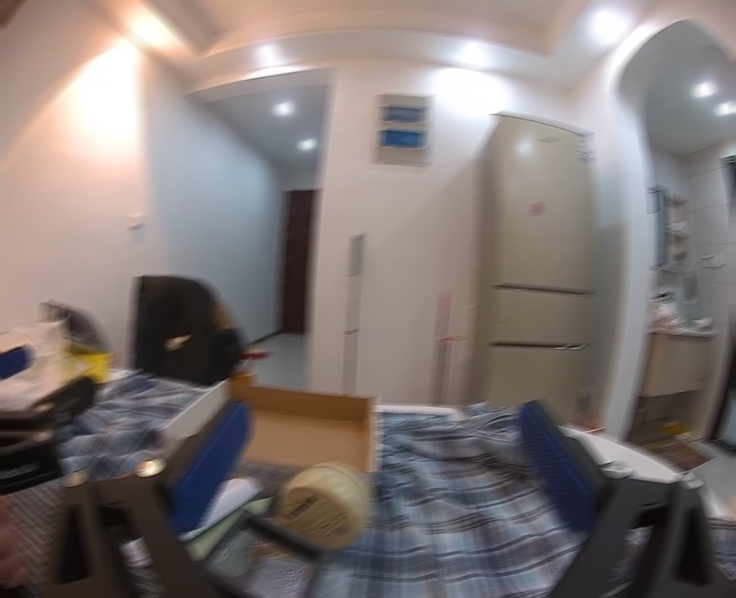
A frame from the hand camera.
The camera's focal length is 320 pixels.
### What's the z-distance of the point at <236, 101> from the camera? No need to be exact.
7 feet

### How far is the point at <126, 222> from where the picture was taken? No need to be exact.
5 feet

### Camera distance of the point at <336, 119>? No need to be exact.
6 feet

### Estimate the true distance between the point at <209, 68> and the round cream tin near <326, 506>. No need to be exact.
9 feet

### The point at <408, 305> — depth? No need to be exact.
6 feet

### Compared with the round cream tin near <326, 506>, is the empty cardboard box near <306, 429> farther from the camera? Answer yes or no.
yes

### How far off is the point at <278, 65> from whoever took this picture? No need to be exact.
6 feet

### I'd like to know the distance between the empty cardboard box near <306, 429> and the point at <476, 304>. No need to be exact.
5 feet

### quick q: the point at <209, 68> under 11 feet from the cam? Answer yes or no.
yes

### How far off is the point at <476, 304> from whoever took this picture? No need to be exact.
5 feet

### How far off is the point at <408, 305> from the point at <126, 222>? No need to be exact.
6 feet

